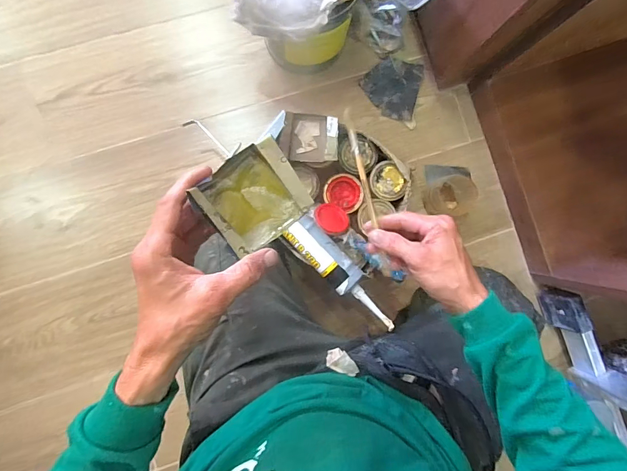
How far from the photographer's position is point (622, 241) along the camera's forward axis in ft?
2.641

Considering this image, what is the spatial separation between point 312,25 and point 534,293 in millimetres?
696

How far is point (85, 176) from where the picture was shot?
2.473 feet

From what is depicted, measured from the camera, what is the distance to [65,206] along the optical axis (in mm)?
746

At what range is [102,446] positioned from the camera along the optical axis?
28.6 centimetres

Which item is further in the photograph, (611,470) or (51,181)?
(51,181)

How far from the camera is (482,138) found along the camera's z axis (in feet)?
2.583

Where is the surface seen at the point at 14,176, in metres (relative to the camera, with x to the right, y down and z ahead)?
(-0.550, -0.110, 0.724)

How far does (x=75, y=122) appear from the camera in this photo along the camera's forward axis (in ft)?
2.423

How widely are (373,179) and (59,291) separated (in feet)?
2.050

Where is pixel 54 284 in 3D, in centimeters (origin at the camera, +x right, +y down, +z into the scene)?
(-48.4, 8.9, 74.3)

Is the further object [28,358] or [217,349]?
[28,358]

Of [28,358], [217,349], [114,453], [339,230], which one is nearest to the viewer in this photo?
[114,453]

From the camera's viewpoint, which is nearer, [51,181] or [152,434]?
[152,434]

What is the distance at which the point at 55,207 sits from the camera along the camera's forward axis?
744 millimetres

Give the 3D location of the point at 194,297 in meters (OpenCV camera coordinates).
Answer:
(-0.086, 0.044, 0.285)

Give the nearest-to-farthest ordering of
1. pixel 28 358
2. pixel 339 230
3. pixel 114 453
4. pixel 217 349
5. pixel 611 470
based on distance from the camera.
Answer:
pixel 114 453 → pixel 611 470 → pixel 217 349 → pixel 339 230 → pixel 28 358

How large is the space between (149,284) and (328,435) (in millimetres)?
222

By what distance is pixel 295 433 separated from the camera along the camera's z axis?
391mm

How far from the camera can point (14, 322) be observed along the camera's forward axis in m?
0.748

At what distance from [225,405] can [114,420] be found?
0.702 ft

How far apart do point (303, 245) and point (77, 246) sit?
447 millimetres

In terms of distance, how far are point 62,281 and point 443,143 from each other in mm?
797
